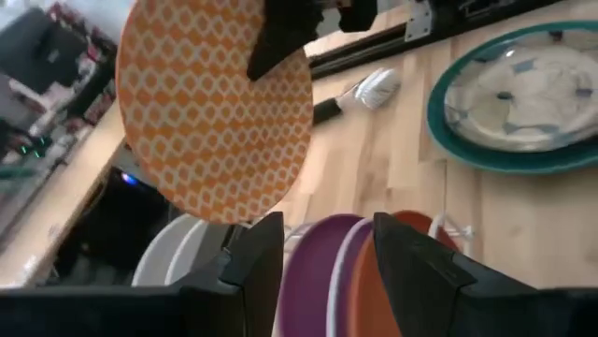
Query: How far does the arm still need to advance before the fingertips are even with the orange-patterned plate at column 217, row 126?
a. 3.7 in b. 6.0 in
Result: b.
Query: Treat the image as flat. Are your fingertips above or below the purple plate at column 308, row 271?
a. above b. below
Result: a.
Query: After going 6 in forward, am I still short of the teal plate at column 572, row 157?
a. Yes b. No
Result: a.
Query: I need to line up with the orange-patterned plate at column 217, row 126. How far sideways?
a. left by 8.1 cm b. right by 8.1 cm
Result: a.
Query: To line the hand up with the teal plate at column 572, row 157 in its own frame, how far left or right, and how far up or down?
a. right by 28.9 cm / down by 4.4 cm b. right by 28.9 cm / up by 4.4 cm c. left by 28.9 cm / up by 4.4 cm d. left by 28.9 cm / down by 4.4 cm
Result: a.
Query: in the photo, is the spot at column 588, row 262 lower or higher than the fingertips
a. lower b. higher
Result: a.
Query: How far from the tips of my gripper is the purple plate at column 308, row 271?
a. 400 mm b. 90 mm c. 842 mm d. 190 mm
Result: d.
